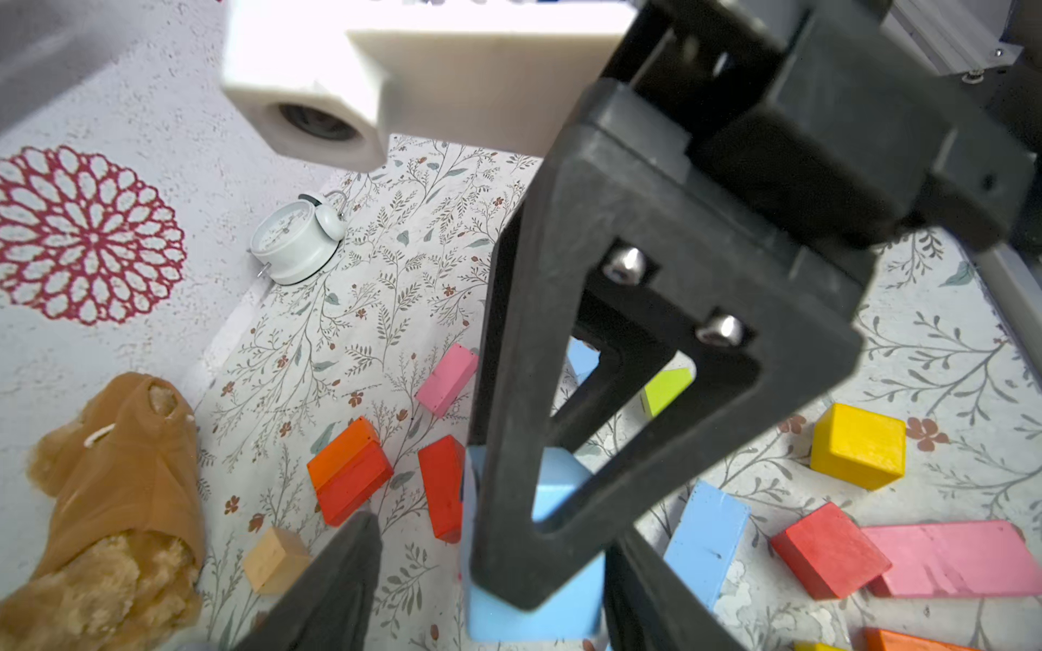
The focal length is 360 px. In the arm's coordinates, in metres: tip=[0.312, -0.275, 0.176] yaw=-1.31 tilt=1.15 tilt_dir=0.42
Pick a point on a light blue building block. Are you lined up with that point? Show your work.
Light blue building block: at (566, 618)
Going straight down, the gripper lands at: (588, 578)
Offset right in the image ≈ 0.017 m (measured parallel to the ground, though from here the point appears left of the landing spot)
Offset up in the image ≈ -0.018 m
Image right, in the arm's axes = (cos(yaw), sin(yaw)) = (cos(-1.31), sin(-1.31)) = (0.258, -0.966)
Image up, in the arm's axes = (-sin(yaw), cos(yaw)) = (0.966, 0.258)
Move = offset right × image right + offset up × image up = 0.017 × (0.258, -0.966) + (-0.018) × (0.966, 0.258) = (-0.013, -0.021) m
Target = tip + move = (0.312, -0.275) + (-0.013, -0.021) = (0.299, -0.296) m
Length of the move = √((-0.013)² + (-0.021)²) = 0.025 m
Lined up (within 0.02 m)? 0.025 ≥ 0.02, so no
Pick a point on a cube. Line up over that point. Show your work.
Cube: at (859, 439)
Going straight down, the gripper lands at: (588, 578)
Offset right in the image ≈ 0.158 m
Offset up in the image ≈ 0.055 m
Image right, in the arm's axes = (cos(yaw), sin(yaw)) = (cos(-1.31), sin(-1.31)) = (0.258, -0.966)
Image up, in the arm's axes = (-sin(yaw), cos(yaw)) = (0.966, 0.258)
Move = offset right × image right + offset up × image up = 0.158 × (0.258, -0.966) + 0.055 × (0.966, 0.258) = (0.094, -0.138) m
Target = tip + move = (0.312, -0.275) + (0.094, -0.138) = (0.406, -0.413) m
Length of the move = √(0.094² + (-0.138)²) = 0.167 m
Lined up already (within 0.02 m)? 0.167 ≥ 0.02, so no
